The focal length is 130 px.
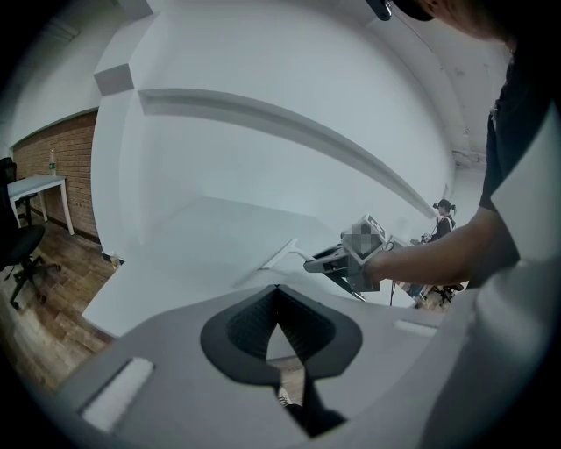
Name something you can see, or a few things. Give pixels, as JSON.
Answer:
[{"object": "squeegee", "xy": [279, 255]}, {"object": "person", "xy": [443, 220]}]

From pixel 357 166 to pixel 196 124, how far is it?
1471 millimetres

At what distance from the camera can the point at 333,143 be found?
1036 millimetres

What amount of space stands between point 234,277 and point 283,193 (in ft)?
2.962

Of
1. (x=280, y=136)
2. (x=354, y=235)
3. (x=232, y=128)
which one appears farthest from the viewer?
(x=280, y=136)

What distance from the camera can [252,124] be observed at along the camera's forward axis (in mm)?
857

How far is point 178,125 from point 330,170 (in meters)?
1.316

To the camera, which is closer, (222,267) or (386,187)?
(222,267)

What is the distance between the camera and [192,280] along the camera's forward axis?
27.6 centimetres

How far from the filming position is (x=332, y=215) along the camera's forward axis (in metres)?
1.333

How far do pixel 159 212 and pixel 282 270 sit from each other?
3.921 ft

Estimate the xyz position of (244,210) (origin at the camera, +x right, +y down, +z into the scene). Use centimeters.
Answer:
(-22.9, -8.1, 88.8)

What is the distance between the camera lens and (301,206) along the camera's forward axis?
3.968ft

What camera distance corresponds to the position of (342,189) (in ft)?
4.069

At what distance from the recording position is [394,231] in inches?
69.43

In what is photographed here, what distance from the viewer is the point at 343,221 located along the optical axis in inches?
55.07

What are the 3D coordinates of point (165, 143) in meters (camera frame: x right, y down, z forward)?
(-0.868, -0.610, 0.740)
